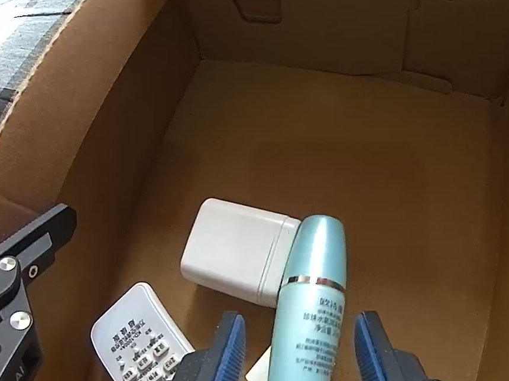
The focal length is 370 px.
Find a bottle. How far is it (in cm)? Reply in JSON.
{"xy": [309, 309], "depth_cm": 13.2}
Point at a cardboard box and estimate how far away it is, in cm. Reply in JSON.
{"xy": [408, 78], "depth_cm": 20.3}
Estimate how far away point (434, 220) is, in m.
0.18
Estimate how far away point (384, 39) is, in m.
0.18
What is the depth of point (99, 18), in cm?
12.9
